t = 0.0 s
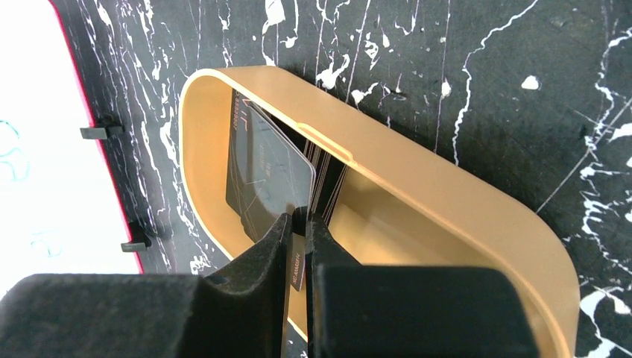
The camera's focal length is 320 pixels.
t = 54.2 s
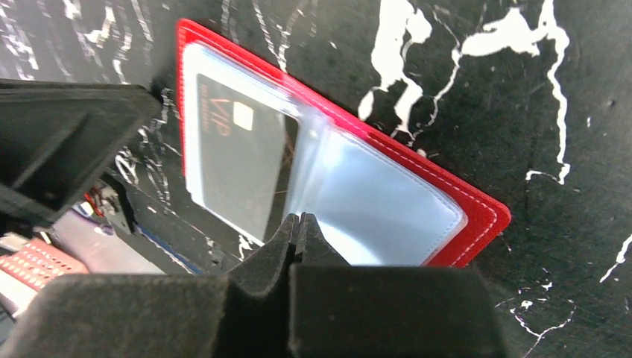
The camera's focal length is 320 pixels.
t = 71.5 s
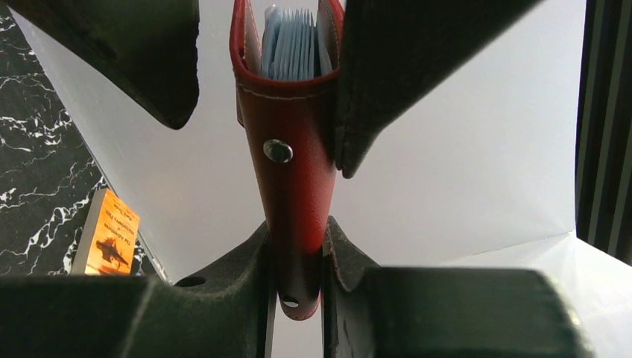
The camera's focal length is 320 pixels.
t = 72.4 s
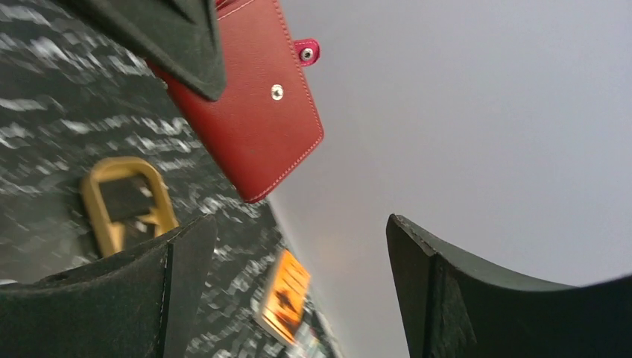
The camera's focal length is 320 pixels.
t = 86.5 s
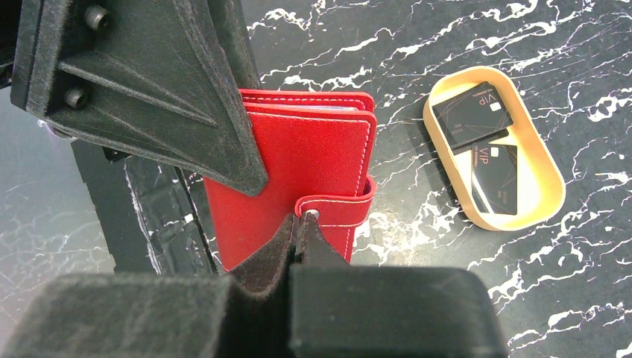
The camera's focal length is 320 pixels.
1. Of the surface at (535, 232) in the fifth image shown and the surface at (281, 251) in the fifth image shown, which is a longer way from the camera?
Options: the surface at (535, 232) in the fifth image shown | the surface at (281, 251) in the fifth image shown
the surface at (535, 232) in the fifth image shown
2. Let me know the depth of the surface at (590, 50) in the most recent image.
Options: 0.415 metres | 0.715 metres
0.415 metres
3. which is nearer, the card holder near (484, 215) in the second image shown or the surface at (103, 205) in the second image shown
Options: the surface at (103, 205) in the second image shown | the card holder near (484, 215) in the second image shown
the card holder near (484, 215) in the second image shown
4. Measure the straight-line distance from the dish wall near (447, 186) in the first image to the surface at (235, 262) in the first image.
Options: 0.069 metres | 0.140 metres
0.069 metres
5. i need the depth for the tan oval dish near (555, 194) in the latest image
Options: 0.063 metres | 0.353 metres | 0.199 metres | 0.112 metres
0.353 metres
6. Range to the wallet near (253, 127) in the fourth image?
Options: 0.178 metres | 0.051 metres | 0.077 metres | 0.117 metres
0.178 metres
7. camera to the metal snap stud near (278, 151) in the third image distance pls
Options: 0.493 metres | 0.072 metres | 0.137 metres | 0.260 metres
0.072 metres
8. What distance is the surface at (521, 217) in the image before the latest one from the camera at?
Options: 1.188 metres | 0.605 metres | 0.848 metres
0.605 metres
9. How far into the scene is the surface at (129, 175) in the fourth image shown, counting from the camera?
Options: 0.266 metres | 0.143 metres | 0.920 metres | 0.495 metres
0.495 metres
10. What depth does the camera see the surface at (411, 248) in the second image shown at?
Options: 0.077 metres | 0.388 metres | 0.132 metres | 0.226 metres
0.132 metres
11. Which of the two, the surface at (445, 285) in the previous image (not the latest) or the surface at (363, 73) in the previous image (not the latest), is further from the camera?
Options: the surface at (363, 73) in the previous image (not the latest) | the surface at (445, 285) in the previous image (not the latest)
the surface at (363, 73) in the previous image (not the latest)
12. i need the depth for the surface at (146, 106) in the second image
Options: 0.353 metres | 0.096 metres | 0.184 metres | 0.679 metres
0.184 metres
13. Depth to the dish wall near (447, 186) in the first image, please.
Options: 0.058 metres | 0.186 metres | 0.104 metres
0.104 metres
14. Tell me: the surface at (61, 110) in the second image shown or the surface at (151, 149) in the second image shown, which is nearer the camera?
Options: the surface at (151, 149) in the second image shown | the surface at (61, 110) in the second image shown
the surface at (61, 110) in the second image shown
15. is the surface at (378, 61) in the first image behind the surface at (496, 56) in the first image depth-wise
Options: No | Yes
Yes
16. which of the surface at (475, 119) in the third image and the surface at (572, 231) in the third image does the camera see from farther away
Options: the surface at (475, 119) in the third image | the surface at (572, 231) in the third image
the surface at (572, 231) in the third image
